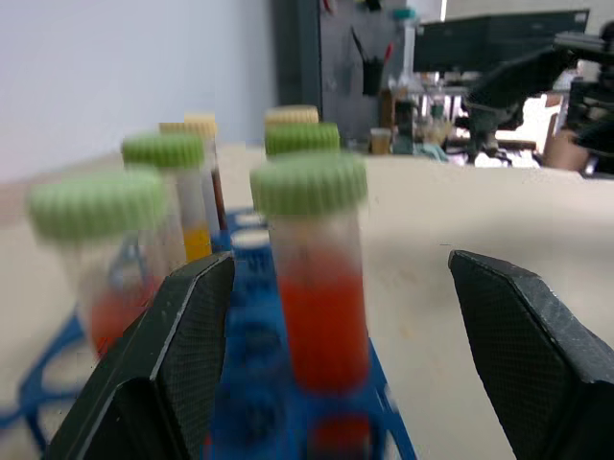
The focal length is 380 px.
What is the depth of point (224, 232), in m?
0.259
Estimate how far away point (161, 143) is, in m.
0.166
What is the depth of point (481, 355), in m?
0.085
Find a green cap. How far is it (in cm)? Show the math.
Position in the image: (310, 184)
Opposite edges: (251, 191), (366, 177)
Apparent size = √((366 - 251)² + (191 - 177)²) = 116 px
Real size ≈ 3.4 cm
Distance from the camera = focal length × real size / apparent size = 380 × 3.4 / 116 = 11.1 cm
